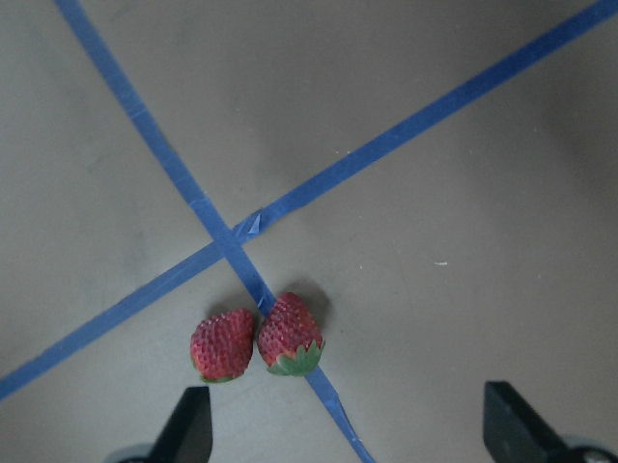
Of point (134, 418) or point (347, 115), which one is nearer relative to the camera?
point (347, 115)

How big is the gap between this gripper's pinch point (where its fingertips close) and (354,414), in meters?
0.092

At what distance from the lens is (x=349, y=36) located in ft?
0.695

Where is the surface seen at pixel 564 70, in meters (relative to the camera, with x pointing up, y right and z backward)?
(0.078, 0.122, -0.213)

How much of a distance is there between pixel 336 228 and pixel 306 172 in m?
0.032

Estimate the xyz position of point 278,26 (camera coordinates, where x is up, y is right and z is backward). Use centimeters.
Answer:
(9.8, -1.5, -21.1)

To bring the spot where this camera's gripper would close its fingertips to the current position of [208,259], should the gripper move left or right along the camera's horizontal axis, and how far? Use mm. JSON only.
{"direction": "left", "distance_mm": 65}

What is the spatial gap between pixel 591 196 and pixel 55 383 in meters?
0.296

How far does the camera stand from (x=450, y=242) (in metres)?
0.227

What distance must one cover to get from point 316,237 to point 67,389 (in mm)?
158

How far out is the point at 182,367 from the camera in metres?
0.239

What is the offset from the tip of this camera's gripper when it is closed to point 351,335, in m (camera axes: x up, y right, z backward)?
(0.004, 0.010, -0.076)

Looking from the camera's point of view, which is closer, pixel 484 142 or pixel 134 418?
pixel 484 142

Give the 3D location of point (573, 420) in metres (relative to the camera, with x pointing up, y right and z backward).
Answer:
(-0.102, 0.142, -0.242)

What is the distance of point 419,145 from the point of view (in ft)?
0.721

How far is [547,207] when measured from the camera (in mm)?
224

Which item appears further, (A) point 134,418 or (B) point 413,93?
(A) point 134,418

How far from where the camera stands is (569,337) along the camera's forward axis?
0.769 feet

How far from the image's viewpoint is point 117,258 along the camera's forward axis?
23.0cm

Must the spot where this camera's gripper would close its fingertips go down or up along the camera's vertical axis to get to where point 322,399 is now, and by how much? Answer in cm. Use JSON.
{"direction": "down", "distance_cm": 3.2}

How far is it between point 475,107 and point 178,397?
21.5cm

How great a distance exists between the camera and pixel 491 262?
22.9 centimetres

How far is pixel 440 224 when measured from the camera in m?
0.226

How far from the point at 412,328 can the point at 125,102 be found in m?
0.184

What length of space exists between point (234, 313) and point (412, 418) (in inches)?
4.48
